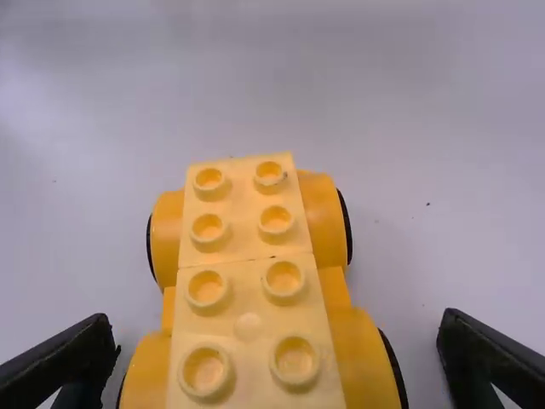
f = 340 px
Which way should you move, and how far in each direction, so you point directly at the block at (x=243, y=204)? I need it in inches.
left: 0.3 inches / up: 1.4 inches
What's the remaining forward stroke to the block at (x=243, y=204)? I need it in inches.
0.4 inches
